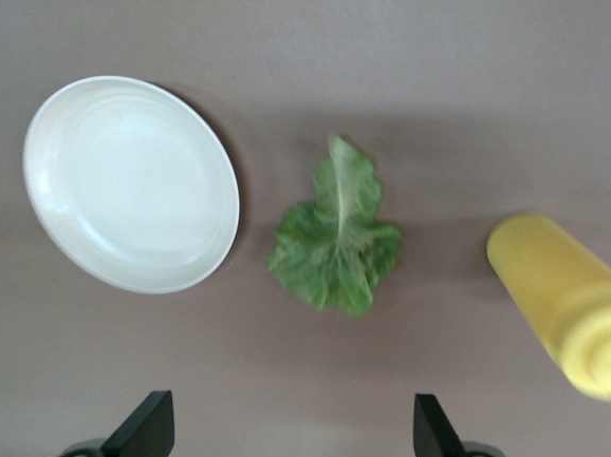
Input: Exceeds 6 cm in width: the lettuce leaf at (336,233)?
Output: Yes.
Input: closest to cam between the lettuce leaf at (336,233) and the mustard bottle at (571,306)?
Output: The mustard bottle.
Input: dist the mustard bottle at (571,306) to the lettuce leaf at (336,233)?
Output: 0.196 m.
